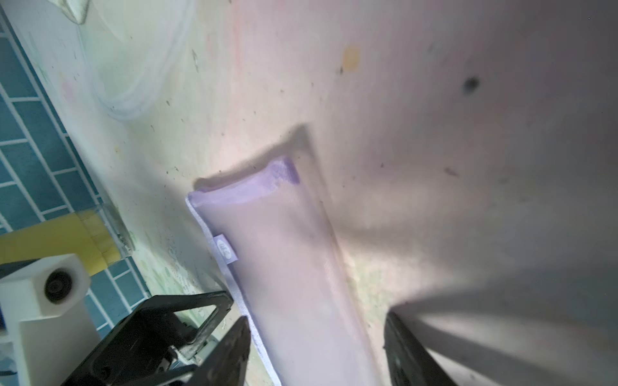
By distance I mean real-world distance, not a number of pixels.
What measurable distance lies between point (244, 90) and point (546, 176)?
0.335 ft

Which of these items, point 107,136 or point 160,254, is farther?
point 160,254

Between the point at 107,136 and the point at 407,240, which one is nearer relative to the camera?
the point at 407,240

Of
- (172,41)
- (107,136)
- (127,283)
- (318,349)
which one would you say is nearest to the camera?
(172,41)

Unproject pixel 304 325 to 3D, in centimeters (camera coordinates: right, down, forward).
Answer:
(-0.5, 7.5, 13.9)

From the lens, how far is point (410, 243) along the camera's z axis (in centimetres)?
7.5

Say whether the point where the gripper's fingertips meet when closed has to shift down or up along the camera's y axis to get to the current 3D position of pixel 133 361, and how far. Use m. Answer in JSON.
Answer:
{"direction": "down", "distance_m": 0.060}

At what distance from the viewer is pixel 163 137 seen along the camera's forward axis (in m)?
0.16

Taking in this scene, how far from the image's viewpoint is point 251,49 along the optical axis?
84 mm

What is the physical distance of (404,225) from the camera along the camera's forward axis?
0.07 meters

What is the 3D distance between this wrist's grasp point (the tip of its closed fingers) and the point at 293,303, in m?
0.04

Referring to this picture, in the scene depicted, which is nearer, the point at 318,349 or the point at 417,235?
the point at 417,235

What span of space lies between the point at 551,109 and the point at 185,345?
0.826 feet

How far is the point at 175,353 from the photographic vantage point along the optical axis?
0.20 meters

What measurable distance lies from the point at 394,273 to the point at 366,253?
12mm

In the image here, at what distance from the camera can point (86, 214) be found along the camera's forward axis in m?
0.39

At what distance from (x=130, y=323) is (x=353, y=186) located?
199mm

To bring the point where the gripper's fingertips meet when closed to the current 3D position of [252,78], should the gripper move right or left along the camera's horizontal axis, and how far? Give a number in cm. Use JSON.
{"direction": "left", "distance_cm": 2.5}

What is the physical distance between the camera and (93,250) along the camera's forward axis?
1.220 ft

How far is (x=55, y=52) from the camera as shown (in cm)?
24.4

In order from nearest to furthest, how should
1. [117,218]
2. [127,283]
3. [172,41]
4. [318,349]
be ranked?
[172,41], [318,349], [117,218], [127,283]

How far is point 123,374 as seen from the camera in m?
0.15

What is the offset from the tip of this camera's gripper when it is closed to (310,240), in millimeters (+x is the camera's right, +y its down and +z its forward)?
(-1, -32, 10)

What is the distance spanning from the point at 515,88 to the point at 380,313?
86 millimetres

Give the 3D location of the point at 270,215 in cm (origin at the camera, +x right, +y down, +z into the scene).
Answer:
(-2.2, 0.8, 11.7)

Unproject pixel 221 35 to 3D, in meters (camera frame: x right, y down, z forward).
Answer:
(-0.038, -0.064, 0.091)

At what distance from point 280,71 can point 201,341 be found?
8.60 inches
